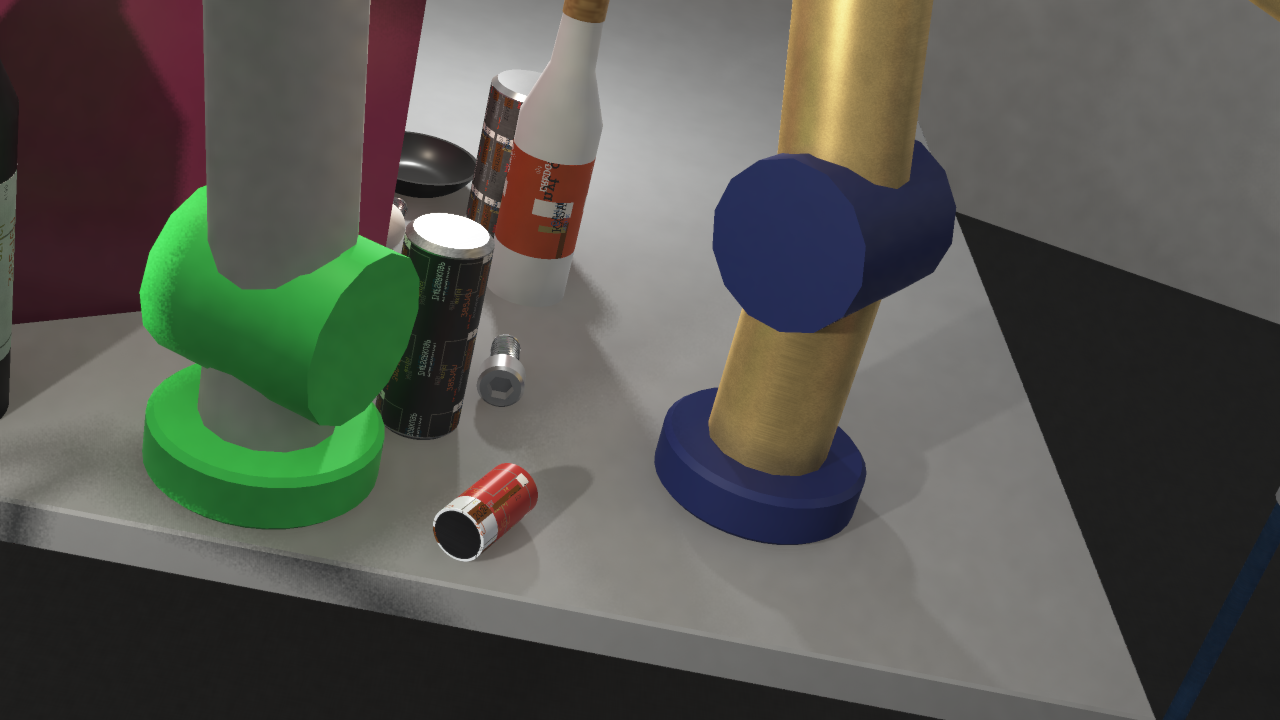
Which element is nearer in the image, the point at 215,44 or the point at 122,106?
the point at 215,44

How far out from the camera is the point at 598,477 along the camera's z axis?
0.96 metres

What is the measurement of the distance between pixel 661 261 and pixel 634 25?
0.61m

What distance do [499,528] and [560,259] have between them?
1.030 feet

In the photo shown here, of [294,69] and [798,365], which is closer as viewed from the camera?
[294,69]

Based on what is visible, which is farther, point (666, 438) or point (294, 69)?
point (666, 438)

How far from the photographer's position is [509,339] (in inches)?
40.78

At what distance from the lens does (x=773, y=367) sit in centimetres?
91.4

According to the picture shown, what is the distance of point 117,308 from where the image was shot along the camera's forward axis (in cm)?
99.8

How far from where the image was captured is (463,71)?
1.53m

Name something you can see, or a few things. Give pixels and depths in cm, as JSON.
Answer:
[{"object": "bottle", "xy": [551, 166], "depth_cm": 108.1}, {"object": "bolt", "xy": [502, 373], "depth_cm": 99.3}]

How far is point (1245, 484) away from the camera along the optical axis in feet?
10.17

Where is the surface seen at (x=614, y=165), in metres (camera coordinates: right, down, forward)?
(-0.023, -0.177, 1.406)

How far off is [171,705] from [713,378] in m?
1.13

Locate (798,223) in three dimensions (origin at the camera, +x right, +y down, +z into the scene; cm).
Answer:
(8.8, -7.6, 85.7)

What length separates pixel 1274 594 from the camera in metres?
2.76

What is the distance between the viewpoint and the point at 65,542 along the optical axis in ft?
2.73

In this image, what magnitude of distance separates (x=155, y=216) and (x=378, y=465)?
0.767ft
